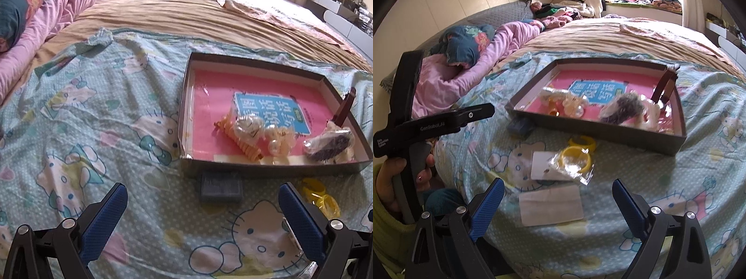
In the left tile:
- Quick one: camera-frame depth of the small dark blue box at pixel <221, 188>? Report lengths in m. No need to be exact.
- 0.18 metres.
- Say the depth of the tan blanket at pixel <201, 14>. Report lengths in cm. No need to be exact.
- 60 centimetres.
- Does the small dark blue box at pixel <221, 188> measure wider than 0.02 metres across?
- Yep.
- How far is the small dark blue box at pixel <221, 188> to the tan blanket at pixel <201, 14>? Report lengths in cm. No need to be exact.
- 67 centimetres.
